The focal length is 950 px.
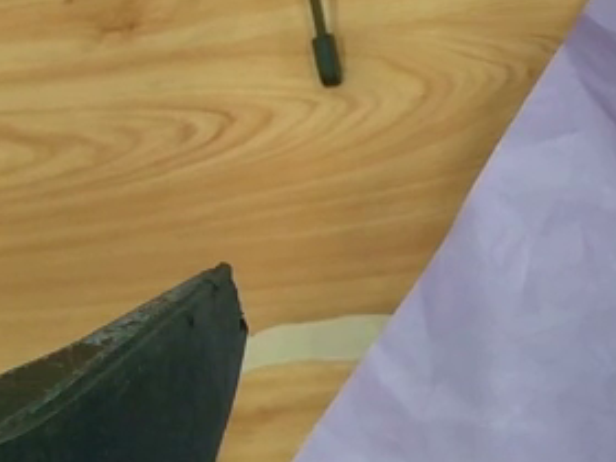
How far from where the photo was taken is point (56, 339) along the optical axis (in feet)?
1.37

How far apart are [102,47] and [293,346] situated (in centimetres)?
16.0

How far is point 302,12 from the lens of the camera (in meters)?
0.42

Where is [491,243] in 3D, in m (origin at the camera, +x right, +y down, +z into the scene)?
(0.063, 0.004, 0.322)

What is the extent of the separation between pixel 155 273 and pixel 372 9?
14.3cm

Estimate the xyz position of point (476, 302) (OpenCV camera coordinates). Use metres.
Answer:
(0.057, 0.024, 0.319)

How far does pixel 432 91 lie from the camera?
39.7 centimetres

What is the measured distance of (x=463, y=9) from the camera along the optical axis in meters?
0.40

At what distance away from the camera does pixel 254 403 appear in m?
0.39

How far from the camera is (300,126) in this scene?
16.10 inches

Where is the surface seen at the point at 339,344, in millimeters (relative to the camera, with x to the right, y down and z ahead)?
(14, 45, 385)

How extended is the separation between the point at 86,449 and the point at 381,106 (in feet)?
1.02

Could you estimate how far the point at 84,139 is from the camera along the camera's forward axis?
435 mm

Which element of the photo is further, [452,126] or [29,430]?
[452,126]

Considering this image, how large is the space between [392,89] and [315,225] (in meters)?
0.07

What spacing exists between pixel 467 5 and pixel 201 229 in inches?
5.74

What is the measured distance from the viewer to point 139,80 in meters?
0.43

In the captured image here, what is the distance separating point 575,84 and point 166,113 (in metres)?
0.18

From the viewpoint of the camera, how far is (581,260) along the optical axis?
31.3 cm
